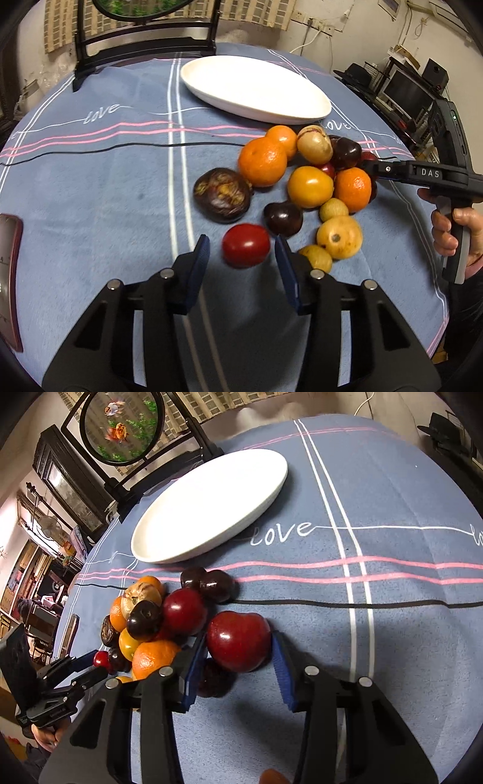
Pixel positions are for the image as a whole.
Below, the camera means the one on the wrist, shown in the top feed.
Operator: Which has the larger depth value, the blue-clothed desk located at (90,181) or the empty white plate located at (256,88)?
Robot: The empty white plate
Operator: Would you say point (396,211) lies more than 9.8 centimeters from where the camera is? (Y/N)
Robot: Y
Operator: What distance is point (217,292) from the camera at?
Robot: 10.9 centimeters
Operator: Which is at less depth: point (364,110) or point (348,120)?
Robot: Point (348,120)
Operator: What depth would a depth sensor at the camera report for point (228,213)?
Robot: 13.0 centimeters
